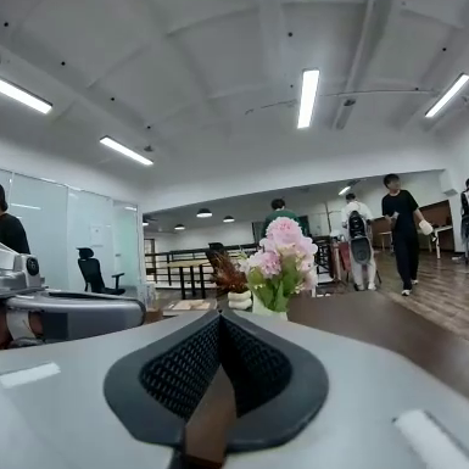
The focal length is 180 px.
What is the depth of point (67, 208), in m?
2.854
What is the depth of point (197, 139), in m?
4.191
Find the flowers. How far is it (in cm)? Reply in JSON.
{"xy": [279, 250], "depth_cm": 27.5}
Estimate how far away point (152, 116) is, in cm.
331.0
